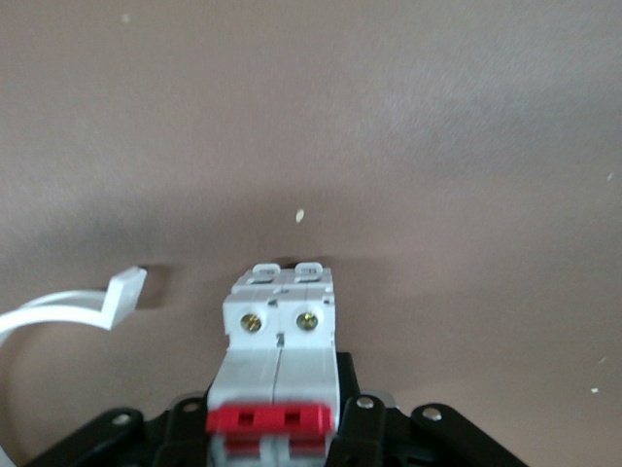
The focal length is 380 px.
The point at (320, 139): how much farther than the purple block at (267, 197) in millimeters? Purple block not visible
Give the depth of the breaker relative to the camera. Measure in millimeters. 117
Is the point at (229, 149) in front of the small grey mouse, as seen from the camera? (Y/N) Small grey mouse not visible
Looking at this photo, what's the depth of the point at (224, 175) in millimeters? 158
